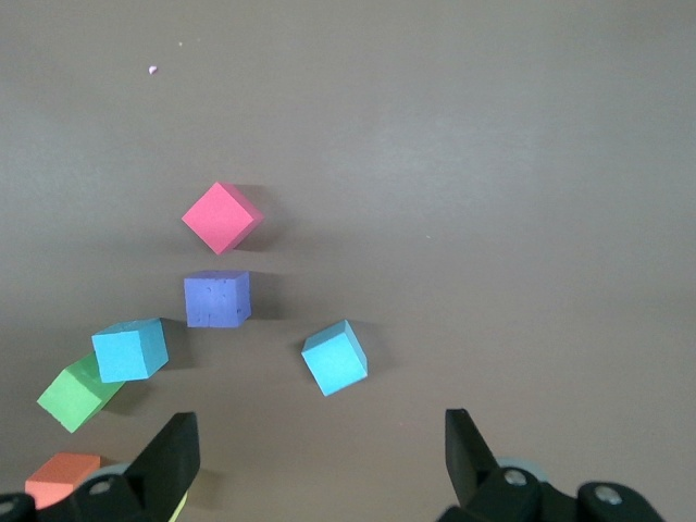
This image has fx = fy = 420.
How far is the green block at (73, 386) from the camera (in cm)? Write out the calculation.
Actual span ≈ 6.4 cm
Edge pixels: (60, 373), (98, 410)
Apparent span = √((98 − 60)² + (410 − 373)²) = 53 px
Distance = focal length × actual span / apparent span = 420 × 6.4 / 53 = 50.7 cm
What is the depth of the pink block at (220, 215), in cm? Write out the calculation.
Actual span ≈ 6.4 cm
Edge pixels: (202, 197), (243, 237)
Apparent span = √((243 − 202)² + (237 − 197)²) = 57 px
Distance = focal length × actual span / apparent span = 420 × 6.4 / 57 = 47.2 cm
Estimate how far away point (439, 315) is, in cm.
55.0
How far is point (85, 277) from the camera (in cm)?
55.0
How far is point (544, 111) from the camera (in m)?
0.511
